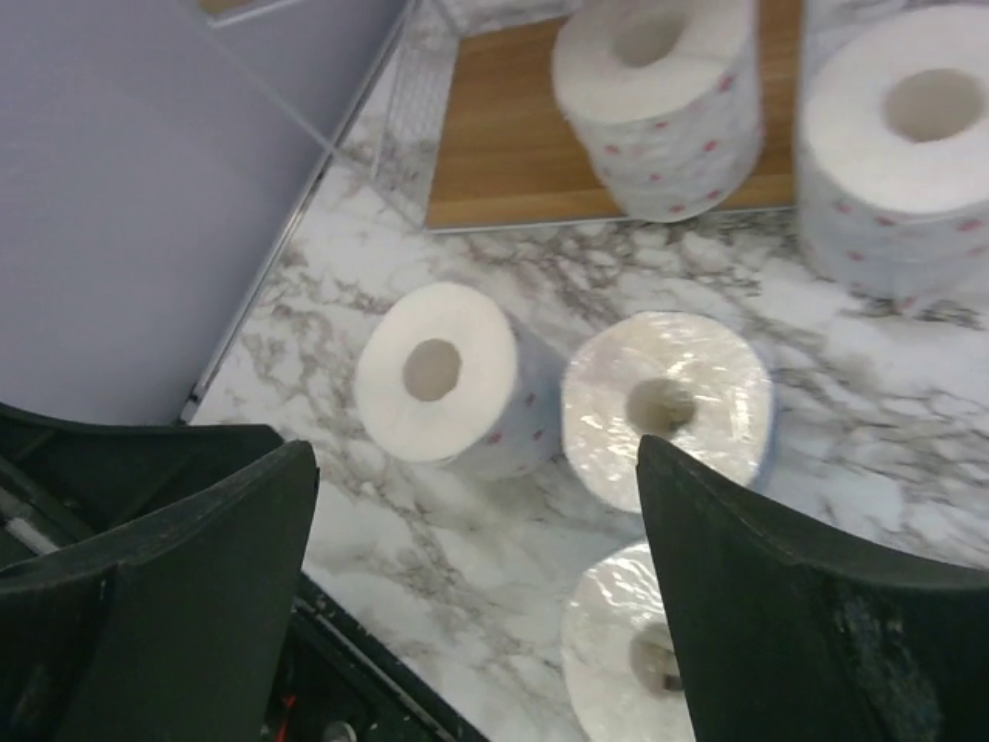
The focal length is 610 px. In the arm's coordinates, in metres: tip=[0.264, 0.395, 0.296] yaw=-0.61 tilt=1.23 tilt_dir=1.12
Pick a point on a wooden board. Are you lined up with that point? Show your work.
Wooden board: at (513, 166)
Spot straight below the gripper: (672, 528)
Error right in the picture ≈ -0.094 m
Error up in the picture ≈ 0.292 m
Picture right, in the arm's axes = (cos(yaw), sin(yaw)) = (cos(-0.61), sin(-0.61)) = (0.820, -0.573)
Picture up, in the arm's axes = (-sin(yaw), cos(yaw)) = (0.573, 0.820)
Move = error right × picture right + error up × picture up = -0.094 × (0.820, -0.573) + 0.292 × (0.573, 0.820) = (0.090, 0.293) m
New position = tip + move = (0.264, 0.395) + (0.090, 0.293) = (0.354, 0.688) m
Length of the move = √(0.090² + 0.293²) = 0.307 m
Lined up (within 0.02 m)? 0.307 ≥ 0.02, so no
